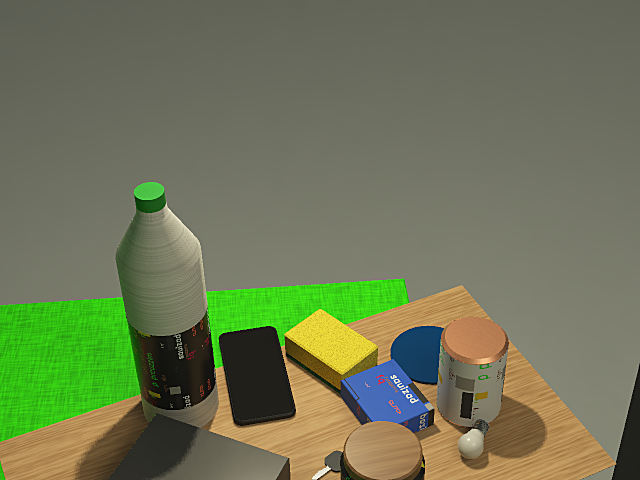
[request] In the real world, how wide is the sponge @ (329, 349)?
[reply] About 7 centimeters.
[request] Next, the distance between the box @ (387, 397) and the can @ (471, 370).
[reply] About 11 centimeters.
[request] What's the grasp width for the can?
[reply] About 7 centimeters.
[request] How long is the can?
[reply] About 13 centimeters.
